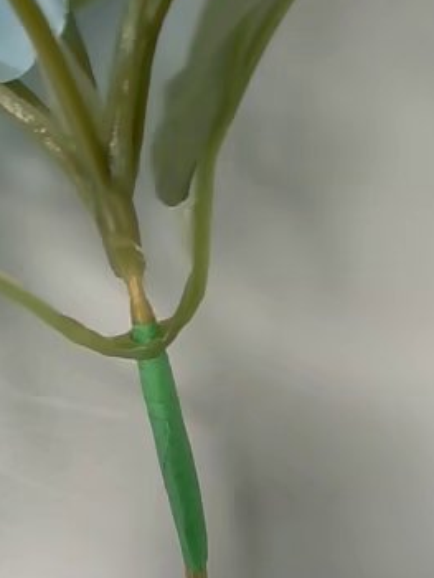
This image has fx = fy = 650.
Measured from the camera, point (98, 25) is 10.2cm away.
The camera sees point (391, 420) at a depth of 11.1cm.
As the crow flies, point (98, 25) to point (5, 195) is 3.1cm.
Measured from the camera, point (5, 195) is 10.7cm away.
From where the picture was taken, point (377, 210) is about 10.6cm away.
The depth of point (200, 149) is 10.4cm.
